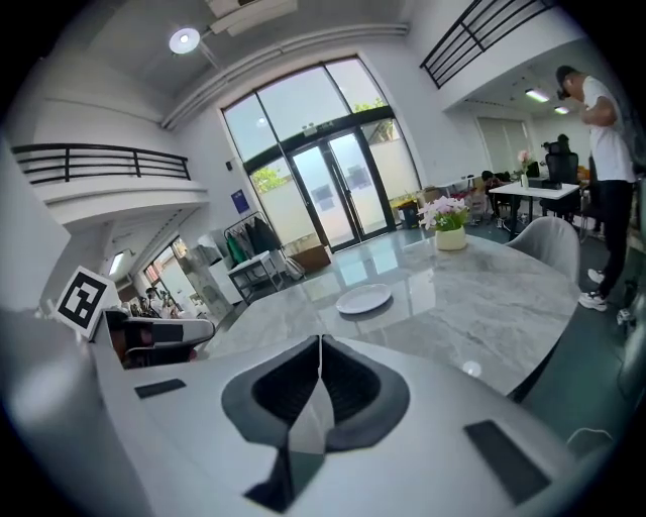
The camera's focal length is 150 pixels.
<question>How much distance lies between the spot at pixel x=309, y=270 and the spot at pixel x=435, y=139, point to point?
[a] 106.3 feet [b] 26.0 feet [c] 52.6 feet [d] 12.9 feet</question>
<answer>d</answer>
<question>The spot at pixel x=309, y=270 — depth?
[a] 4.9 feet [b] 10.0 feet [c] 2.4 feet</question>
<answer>b</answer>
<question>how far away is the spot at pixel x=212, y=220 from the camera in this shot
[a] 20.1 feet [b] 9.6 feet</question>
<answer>b</answer>
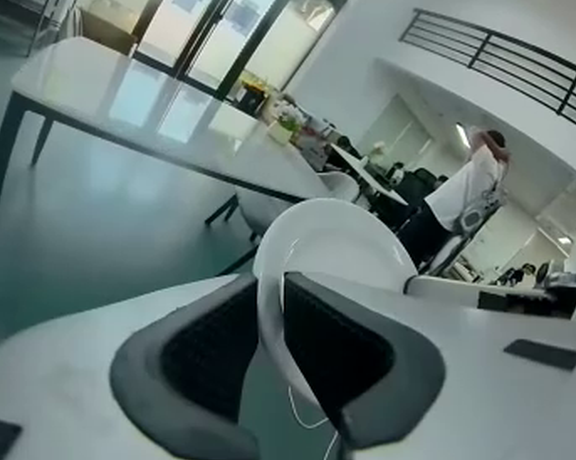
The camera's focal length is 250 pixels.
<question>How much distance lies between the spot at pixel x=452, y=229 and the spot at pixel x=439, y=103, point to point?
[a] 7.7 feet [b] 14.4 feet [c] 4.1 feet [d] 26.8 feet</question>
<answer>b</answer>
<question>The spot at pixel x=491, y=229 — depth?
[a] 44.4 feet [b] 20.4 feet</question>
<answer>b</answer>
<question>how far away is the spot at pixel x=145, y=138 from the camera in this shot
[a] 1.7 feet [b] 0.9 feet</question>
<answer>a</answer>
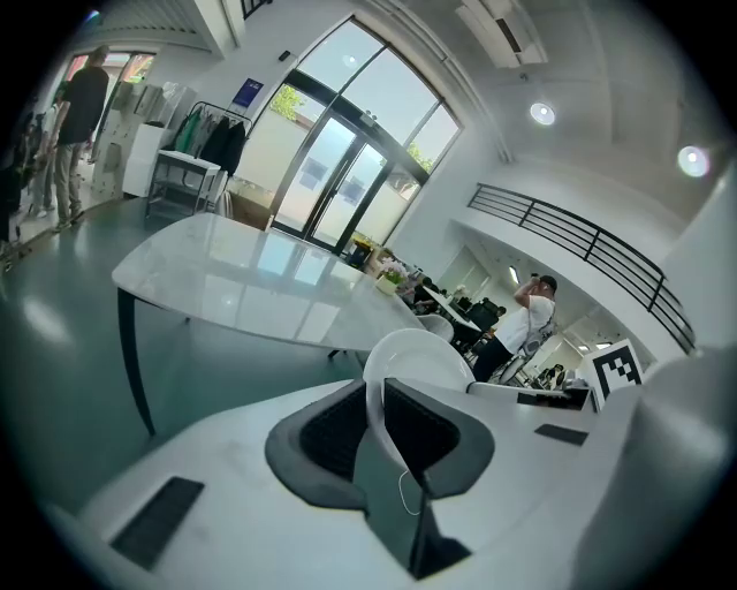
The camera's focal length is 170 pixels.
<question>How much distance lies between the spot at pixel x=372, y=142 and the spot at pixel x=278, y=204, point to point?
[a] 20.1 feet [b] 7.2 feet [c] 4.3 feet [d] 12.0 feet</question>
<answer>b</answer>
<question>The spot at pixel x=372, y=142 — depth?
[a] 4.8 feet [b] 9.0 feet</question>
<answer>b</answer>
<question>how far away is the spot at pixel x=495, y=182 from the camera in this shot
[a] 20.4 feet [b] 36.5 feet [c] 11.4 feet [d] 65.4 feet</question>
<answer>c</answer>
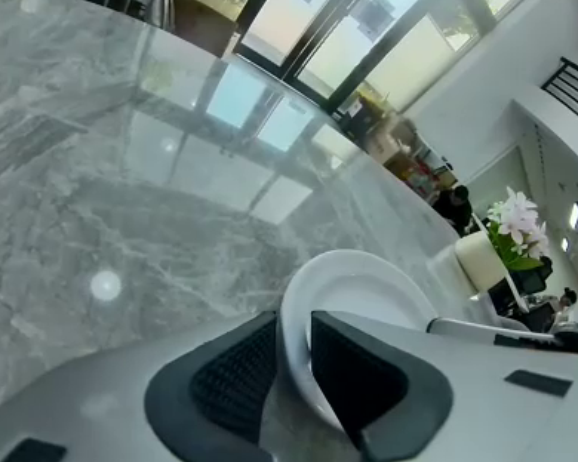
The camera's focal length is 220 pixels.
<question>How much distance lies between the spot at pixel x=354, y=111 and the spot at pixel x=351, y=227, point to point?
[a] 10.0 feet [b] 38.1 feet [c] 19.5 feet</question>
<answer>a</answer>
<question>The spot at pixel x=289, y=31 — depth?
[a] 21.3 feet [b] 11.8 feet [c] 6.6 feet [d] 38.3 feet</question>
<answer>c</answer>
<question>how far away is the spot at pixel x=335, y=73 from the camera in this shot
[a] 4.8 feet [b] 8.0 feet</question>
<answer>b</answer>
